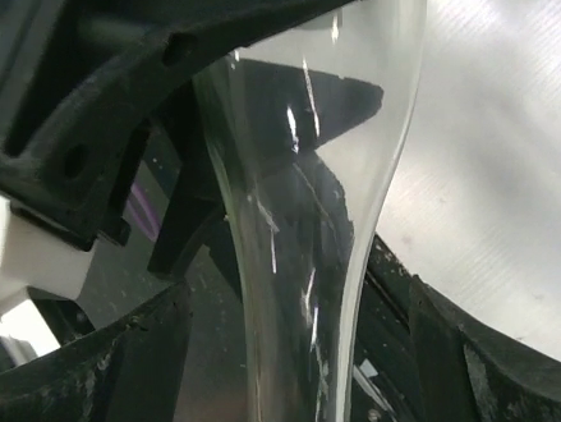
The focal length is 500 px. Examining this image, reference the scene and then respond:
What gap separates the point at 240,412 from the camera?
52.3 centimetres

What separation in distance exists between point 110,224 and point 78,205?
6.9 cm

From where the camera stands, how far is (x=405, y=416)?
0.426 m

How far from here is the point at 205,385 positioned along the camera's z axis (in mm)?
548

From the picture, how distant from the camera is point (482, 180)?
384mm

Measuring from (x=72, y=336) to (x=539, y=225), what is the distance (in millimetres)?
333

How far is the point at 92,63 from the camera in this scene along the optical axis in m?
0.109

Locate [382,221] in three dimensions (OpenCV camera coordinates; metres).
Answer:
(0.089, 0.010, 0.432)

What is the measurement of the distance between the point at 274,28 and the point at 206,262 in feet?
1.430

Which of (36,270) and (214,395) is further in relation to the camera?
(214,395)

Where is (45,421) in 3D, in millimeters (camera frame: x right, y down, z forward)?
(-31, 28, 68)

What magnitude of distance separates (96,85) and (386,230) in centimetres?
35.4

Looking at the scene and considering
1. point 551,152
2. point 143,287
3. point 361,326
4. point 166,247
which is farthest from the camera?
point 143,287

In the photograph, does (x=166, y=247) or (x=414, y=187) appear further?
(x=414, y=187)

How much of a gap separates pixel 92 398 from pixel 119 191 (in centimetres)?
11.8

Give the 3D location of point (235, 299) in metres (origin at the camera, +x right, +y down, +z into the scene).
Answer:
(-0.046, 0.092, 0.523)

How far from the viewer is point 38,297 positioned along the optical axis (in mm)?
147

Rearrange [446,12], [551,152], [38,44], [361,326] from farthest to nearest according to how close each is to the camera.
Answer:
[361,326] > [446,12] > [551,152] > [38,44]

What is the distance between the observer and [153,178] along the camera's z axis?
1.892 feet

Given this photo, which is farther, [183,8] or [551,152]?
[551,152]

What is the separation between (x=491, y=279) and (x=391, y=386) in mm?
133

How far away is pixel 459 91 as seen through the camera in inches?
15.39

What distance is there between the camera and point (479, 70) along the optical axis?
0.382 meters
